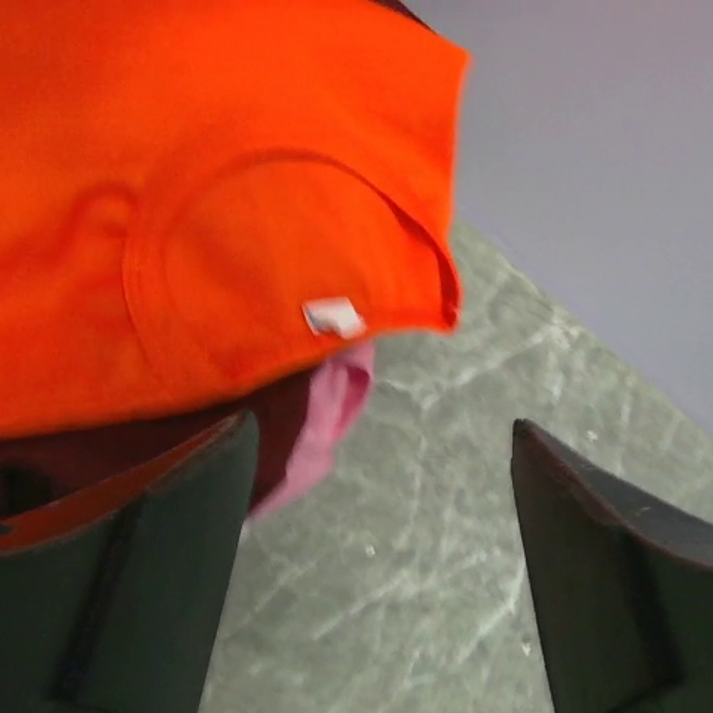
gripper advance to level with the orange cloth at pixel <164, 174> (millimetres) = 89
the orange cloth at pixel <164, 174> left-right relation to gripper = left
